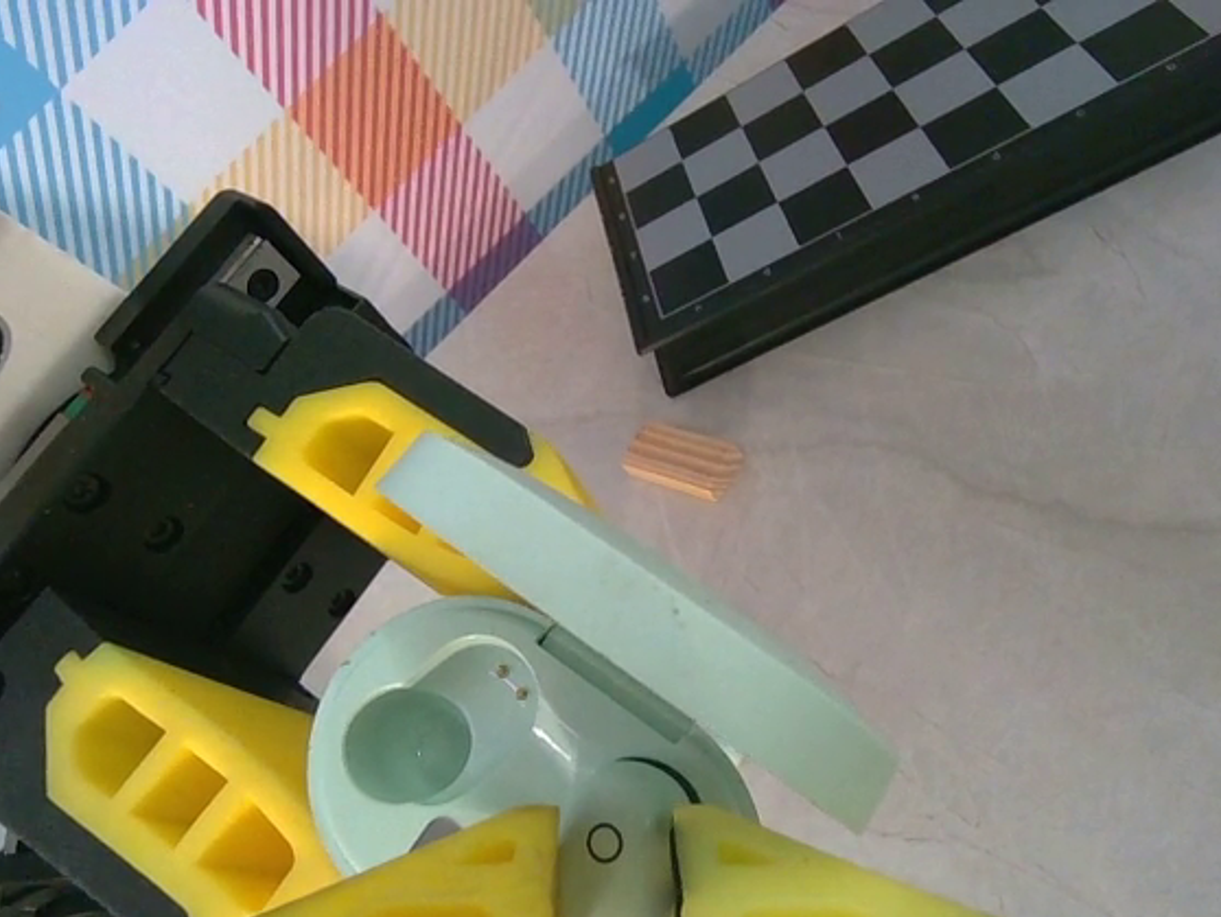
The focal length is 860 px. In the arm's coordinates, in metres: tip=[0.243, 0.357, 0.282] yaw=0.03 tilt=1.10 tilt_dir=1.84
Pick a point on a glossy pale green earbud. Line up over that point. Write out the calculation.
Glossy pale green earbud: pixel (609, 876)
Where the gripper would land: (619, 854)
Error right in the picture ≈ -0.002 m
Error up in the picture ≈ -0.002 m
Picture right, in the arm's axes = (cos(yaw), sin(yaw)) = (cos(0.03), sin(0.03)) = (1.000, 0.030)
Picture up, in the arm's axes = (-sin(yaw), cos(yaw)) = (-0.030, 1.000)
Move = error right × picture right + error up × picture up = -0.002 × (1.000, 0.030) + (-0.002) × (-0.030, 1.000) = (-0.002, -0.002) m
New position = tip + move = (0.243, 0.357) + (-0.002, -0.002) = (0.241, 0.355) m
Length of the move = √((-0.002)² + (-0.002)²) = 0.003 m
Already lined up (within 0.02 m)? 0.003 < 0.02, so yes
